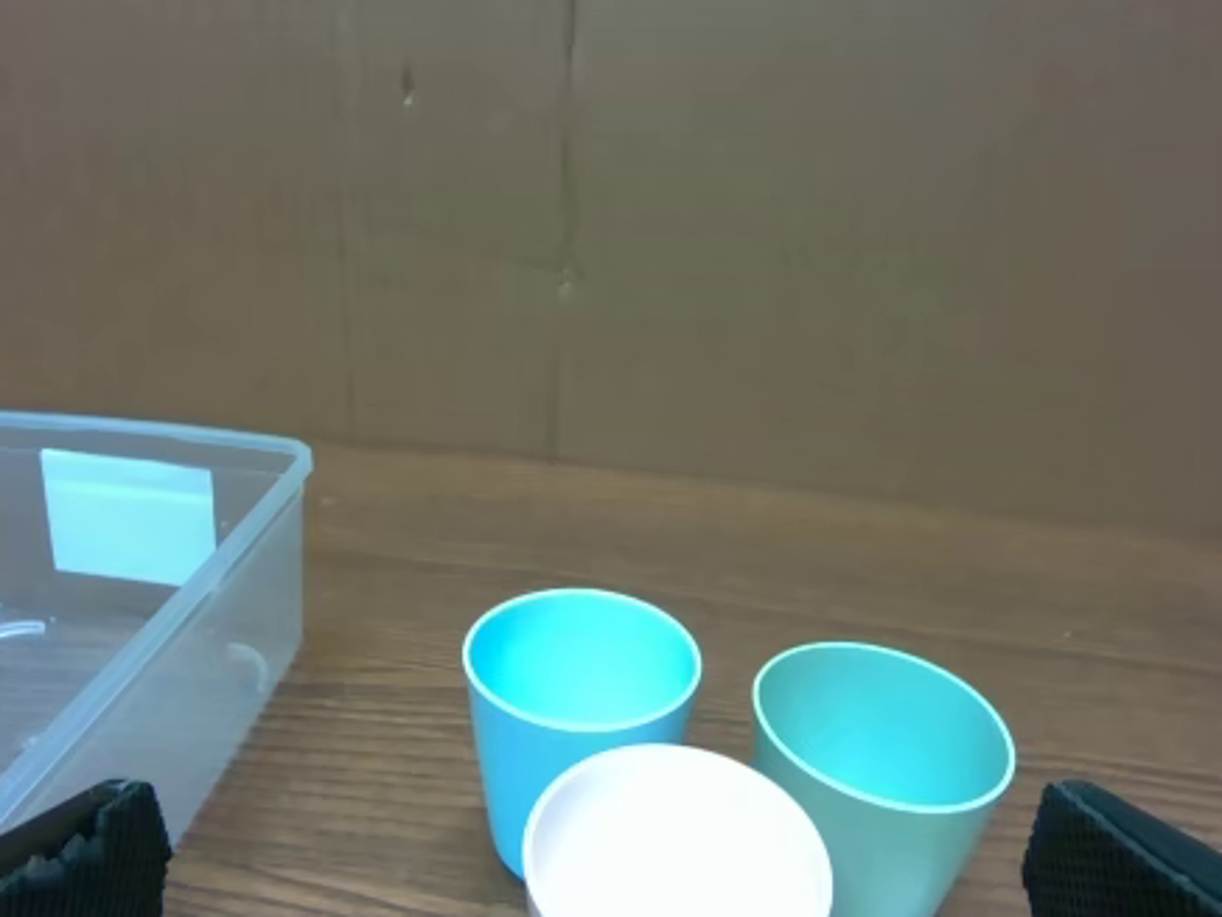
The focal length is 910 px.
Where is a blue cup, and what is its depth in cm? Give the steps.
Location: (581, 663)
Edge pixels: (479, 765), (660, 610)
Size in pixels = √((660 - 479)² + (765 - 610)²) = 238 px
Physical size ≈ 8.1 cm
Distance from the camera = focal length × physical size / size in pixels = 910 × 8.1 / 238 = 31.0 cm
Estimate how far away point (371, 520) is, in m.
0.551
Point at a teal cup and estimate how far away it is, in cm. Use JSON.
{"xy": [881, 738], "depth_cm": 31.4}
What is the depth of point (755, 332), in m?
0.590
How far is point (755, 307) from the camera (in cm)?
58.4
